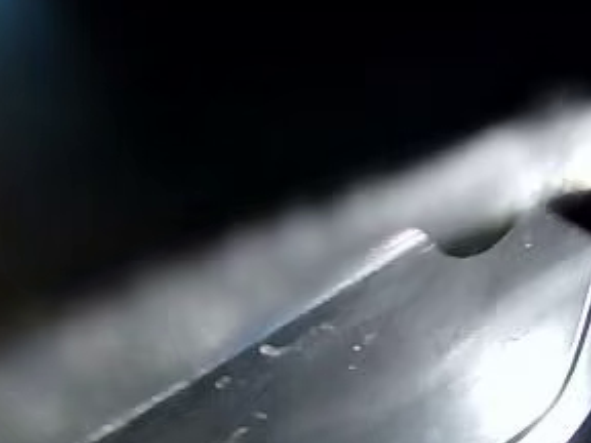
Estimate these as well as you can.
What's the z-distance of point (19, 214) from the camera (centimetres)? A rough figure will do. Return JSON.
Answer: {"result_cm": 7}
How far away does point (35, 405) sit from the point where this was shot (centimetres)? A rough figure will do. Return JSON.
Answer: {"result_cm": 7}
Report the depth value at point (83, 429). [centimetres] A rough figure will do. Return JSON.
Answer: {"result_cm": 7}
